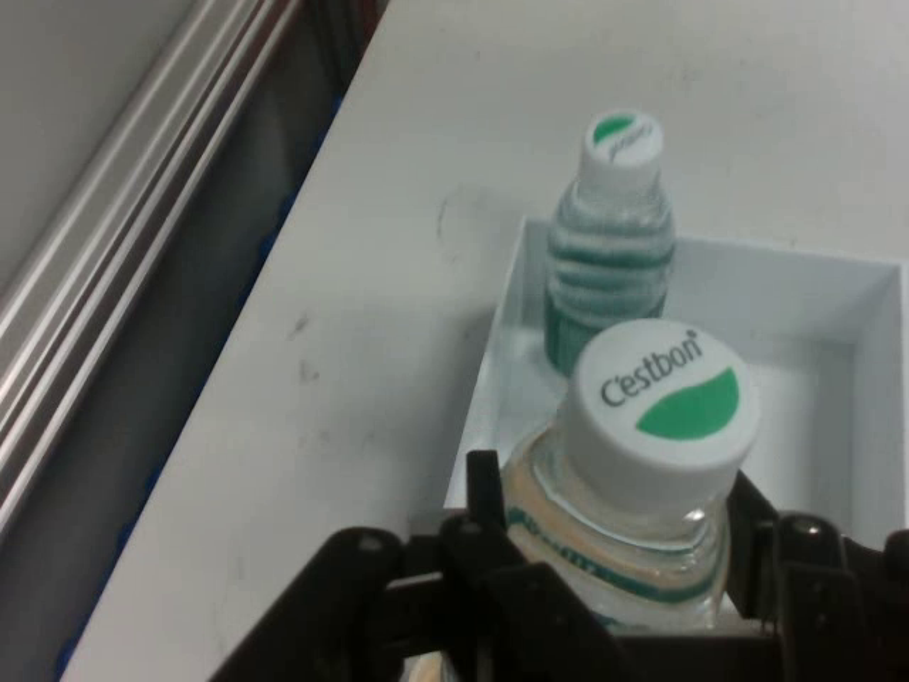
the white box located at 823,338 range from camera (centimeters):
49.7
